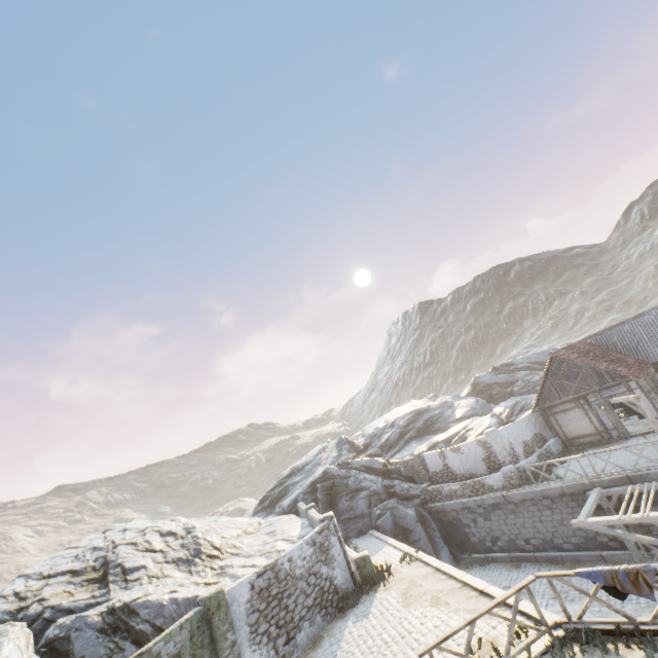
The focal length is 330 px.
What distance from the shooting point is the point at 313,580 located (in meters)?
13.2

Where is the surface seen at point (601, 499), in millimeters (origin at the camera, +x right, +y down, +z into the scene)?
(12121, 7556, 14609)

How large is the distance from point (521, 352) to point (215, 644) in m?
85.3

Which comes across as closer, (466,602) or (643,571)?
(643,571)

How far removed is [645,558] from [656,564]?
10.5m

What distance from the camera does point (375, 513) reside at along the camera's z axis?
2220 centimetres

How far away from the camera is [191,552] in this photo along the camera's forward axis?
17531mm

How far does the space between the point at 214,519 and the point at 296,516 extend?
7942mm

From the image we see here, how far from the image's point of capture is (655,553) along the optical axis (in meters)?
13.6

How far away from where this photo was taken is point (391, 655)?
9500mm

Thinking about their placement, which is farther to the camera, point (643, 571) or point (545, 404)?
point (545, 404)

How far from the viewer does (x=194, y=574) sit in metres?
16.0

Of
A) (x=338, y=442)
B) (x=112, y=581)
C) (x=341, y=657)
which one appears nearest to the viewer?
(x=341, y=657)

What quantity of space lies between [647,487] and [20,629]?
77.1 ft

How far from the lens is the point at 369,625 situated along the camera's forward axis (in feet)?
37.5

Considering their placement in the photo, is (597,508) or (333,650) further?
(597,508)

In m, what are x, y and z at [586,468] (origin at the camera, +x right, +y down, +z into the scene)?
(13.47, 7.28, 17.20)

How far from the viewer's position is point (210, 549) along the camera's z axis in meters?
18.0

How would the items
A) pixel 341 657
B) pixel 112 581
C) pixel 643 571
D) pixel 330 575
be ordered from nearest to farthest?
pixel 643 571 < pixel 341 657 < pixel 330 575 < pixel 112 581

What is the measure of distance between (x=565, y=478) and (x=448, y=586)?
966 cm

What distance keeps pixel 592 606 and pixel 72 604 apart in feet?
68.1

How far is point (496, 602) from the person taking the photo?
780cm

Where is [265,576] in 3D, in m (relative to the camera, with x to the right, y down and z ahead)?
(-2.31, 9.04, 12.03)
